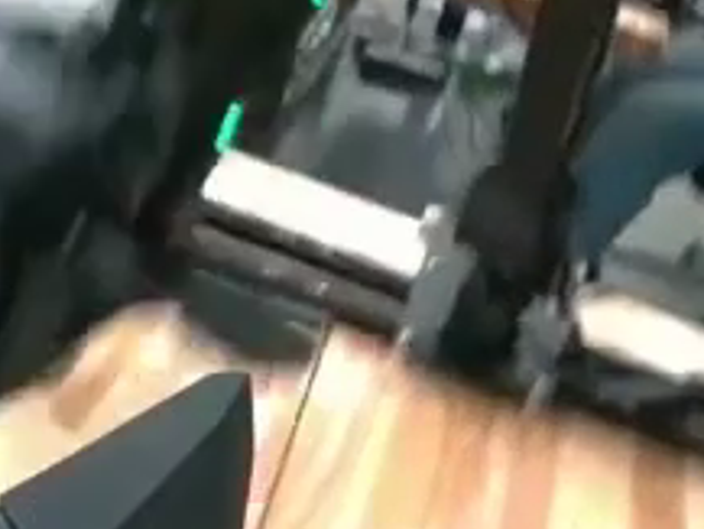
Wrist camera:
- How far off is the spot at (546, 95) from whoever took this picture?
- 65.8 cm, roughly.
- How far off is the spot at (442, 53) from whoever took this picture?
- 273.1 cm, roughly.
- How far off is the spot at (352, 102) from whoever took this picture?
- 279.2 cm, roughly.
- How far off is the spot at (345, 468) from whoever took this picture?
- 69.5 cm, roughly.
